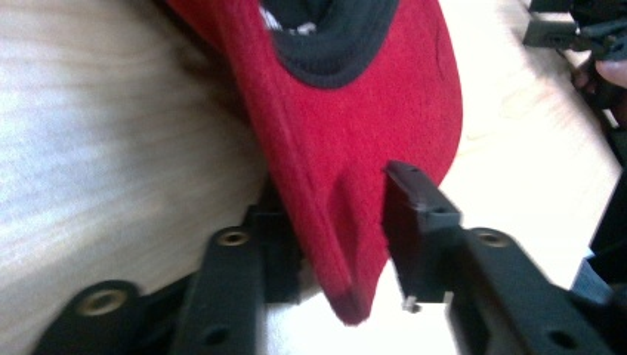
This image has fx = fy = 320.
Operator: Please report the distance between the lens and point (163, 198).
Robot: Looks like 10.8 cm.
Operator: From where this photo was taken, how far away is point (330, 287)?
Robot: The depth is 8.5 cm.
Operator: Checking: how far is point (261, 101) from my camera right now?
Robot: It's 8.1 cm away.
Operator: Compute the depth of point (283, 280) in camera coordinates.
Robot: Its depth is about 8.5 cm.
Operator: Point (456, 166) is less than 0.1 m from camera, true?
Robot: No.
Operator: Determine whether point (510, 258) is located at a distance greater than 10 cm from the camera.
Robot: No.
